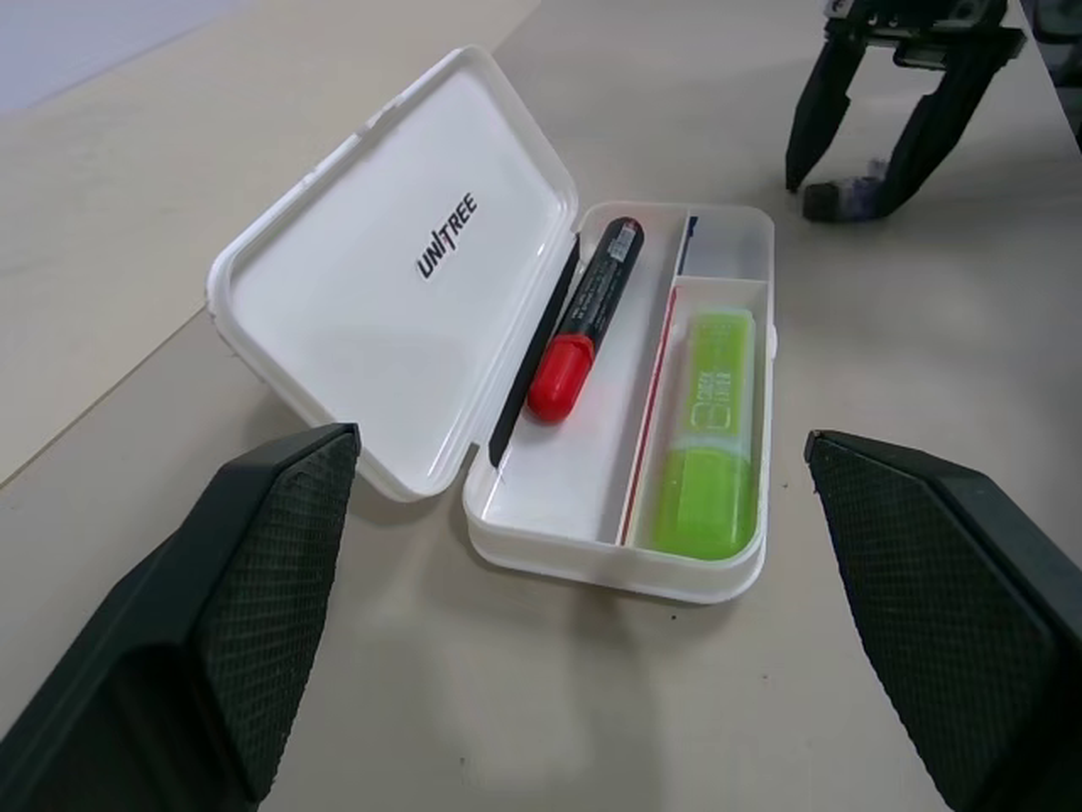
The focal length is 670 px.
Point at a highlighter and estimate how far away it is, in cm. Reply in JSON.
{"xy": [704, 520], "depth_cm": 18.3}
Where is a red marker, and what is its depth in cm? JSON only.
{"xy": [572, 351], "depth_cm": 24.2}
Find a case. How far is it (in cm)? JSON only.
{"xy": [393, 296], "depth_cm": 20.9}
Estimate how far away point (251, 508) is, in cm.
7.0
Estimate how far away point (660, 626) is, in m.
0.181
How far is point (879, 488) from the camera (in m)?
0.084
